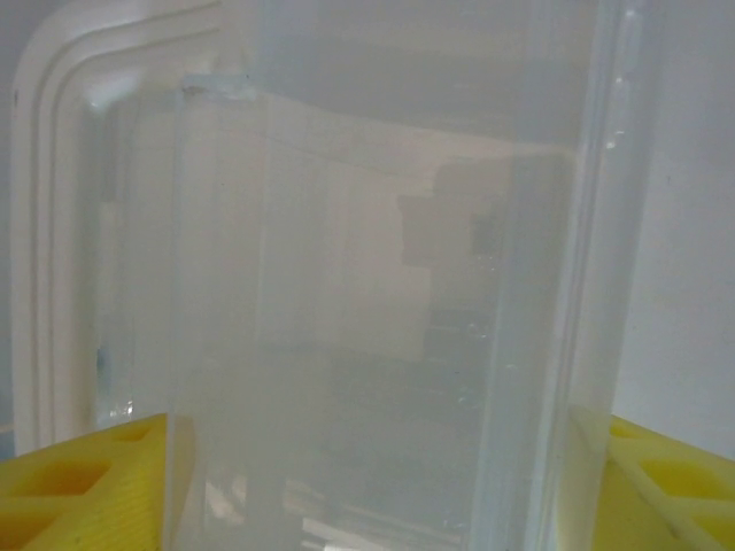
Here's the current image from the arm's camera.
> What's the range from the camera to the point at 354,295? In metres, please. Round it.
~0.20 m
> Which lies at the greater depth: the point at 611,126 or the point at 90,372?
the point at 90,372
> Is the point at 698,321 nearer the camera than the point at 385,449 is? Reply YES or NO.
YES
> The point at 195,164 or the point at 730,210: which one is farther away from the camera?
the point at 195,164
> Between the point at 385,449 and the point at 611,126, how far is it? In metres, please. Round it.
~0.16 m
